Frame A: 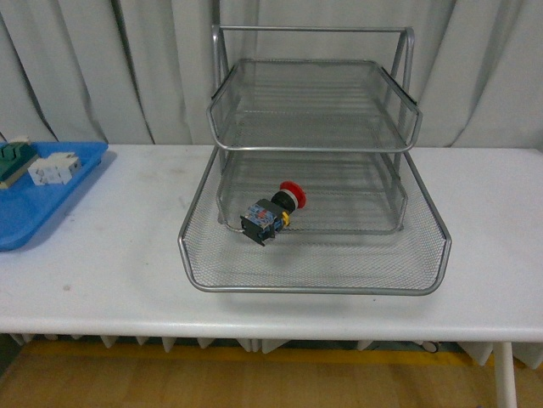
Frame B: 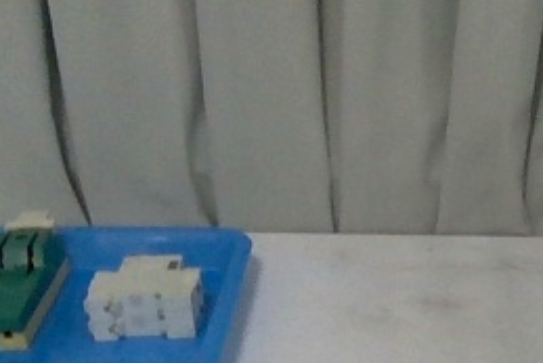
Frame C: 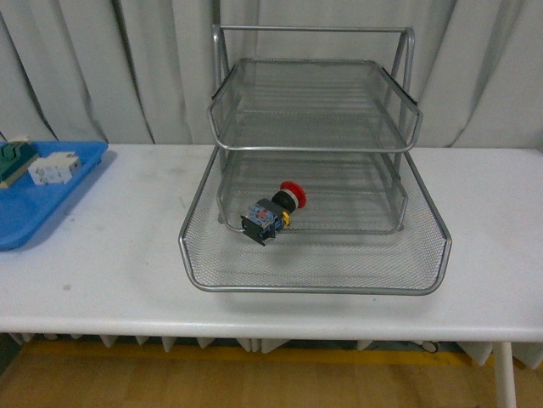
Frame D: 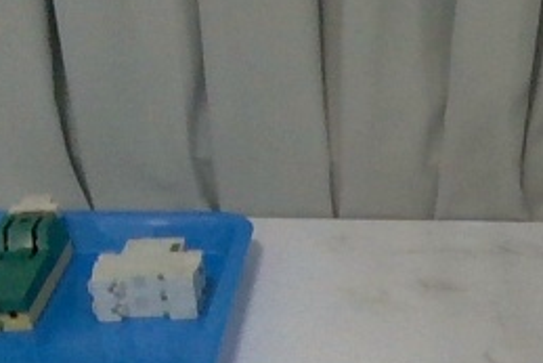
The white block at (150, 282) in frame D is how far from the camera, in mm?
roughly 607 millimetres

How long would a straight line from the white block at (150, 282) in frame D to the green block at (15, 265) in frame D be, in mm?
roughly 112 millimetres

